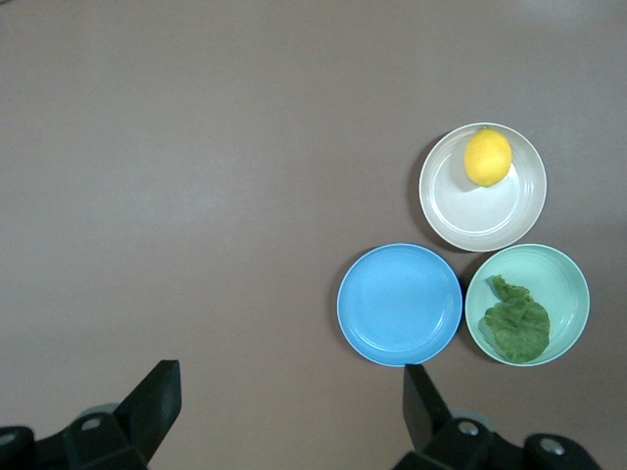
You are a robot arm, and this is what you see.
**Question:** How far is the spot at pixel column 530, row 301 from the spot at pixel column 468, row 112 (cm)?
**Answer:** 31.9 centimetres

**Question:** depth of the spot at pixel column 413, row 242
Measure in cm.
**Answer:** 61.5 centimetres

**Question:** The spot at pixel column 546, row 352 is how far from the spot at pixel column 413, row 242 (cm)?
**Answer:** 27.9 centimetres

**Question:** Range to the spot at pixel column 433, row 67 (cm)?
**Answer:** 59.6 centimetres

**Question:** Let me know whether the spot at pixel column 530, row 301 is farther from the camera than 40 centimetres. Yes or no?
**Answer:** yes

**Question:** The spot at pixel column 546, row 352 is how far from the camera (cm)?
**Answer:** 61.0 centimetres

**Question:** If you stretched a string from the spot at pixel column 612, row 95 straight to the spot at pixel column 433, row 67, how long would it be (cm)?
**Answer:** 28.9 centimetres

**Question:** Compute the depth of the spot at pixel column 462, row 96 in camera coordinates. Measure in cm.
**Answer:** 59.9 centimetres

